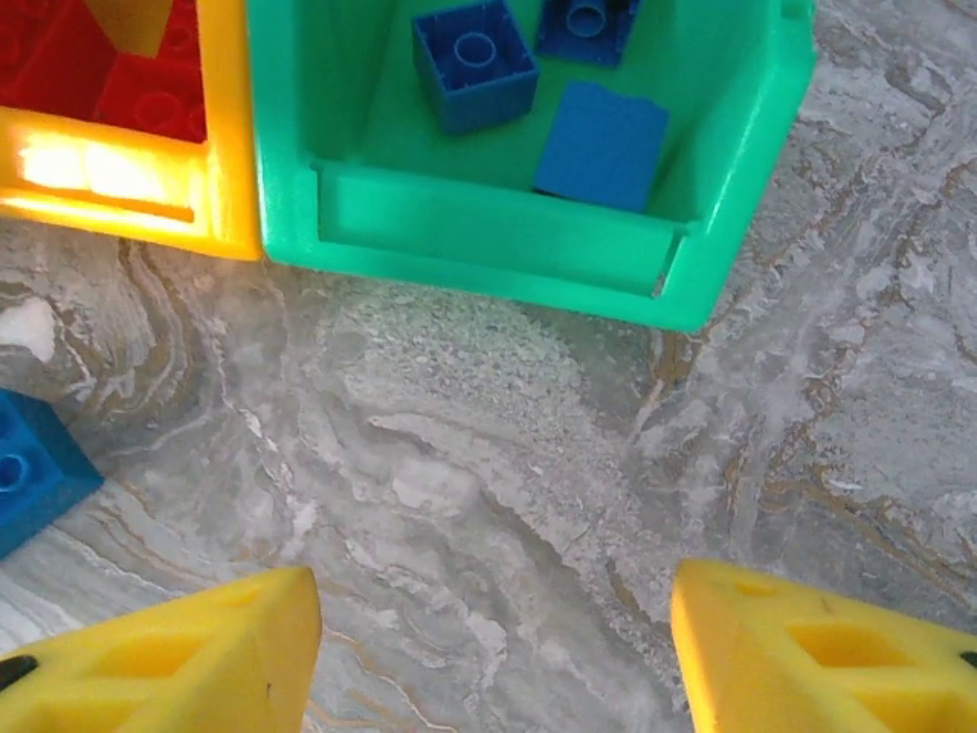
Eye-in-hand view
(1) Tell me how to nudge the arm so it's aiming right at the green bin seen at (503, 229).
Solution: 0.2 cm right and 3.9 cm up
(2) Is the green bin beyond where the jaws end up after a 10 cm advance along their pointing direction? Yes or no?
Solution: no
